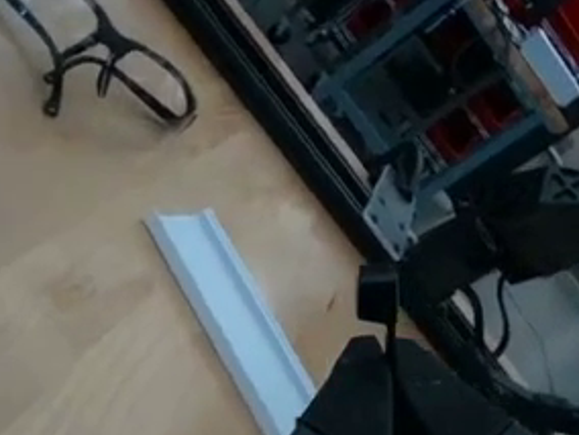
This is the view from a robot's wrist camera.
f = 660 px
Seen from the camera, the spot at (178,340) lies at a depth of 29.7 centimetres.
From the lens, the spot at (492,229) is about 51.1 centimetres away.
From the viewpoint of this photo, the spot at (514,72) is 247.5 centimetres away.
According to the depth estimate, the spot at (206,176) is 41.2 centimetres from the camera.
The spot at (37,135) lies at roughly 30.5 centimetres from the camera.
